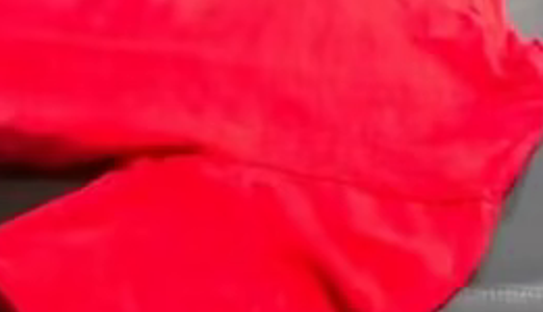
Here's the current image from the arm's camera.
> From the spot at pixel [279, 213], how far is the spot at pixel [514, 105]? Measure in inches. Digits only.
5.0
> Given 6in, is the spot at pixel [213, 121] nearer the camera than that?
no
> How far does the spot at pixel [213, 121] sit from the spot at pixel [59, 55]? Measure in inches. Digits only.
3.9
> What's the depth to the spot at pixel [59, 55]? Measure in inches. Digits only.
13.9
> How far does the spot at pixel [325, 227] lie from the point of view of this shot? Measure in inches. Digits only.
9.7
> distance camera the spot at pixel [136, 206]
Measure in inches. Digits only.
10.1
